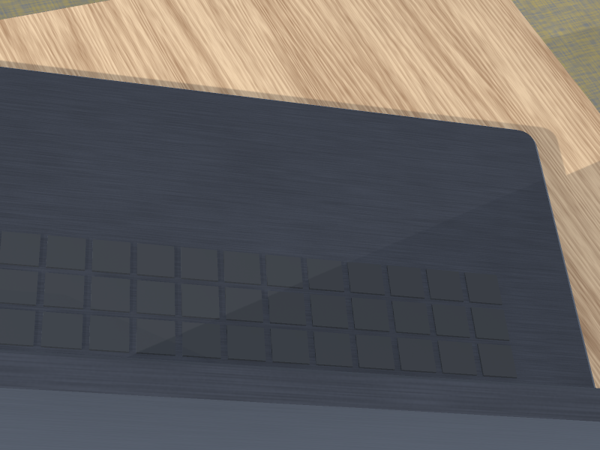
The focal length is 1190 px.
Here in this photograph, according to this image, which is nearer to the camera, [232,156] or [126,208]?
[126,208]

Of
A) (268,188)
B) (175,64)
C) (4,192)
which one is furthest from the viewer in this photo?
(175,64)

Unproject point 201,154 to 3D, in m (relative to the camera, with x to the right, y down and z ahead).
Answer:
(-0.046, -0.033, 0.553)

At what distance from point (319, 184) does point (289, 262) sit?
50 millimetres

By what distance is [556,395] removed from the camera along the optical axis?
0.888ft

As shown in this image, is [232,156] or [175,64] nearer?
[232,156]

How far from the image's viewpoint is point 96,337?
481mm

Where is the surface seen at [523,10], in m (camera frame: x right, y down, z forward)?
(0.397, -0.380, 2.109)

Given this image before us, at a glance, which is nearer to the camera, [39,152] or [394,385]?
[394,385]

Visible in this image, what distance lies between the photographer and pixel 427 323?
1.733 ft

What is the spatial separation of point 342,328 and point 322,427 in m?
0.24

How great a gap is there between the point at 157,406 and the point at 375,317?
0.908 feet

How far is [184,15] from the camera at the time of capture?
2.038ft

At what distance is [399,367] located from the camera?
51.2cm

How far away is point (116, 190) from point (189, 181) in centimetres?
3.4

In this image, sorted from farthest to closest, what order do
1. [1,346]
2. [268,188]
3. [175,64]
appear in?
[175,64] → [268,188] → [1,346]

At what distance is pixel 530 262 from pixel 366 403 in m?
0.32

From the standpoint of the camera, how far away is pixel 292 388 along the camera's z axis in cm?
25.5

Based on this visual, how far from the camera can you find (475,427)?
0.903ft

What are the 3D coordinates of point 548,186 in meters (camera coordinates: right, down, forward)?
(0.129, -0.020, 0.617)

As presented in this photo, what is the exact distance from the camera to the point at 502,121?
0.64 metres

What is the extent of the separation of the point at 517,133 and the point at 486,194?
0.05 meters

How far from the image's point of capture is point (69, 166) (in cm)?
52.9
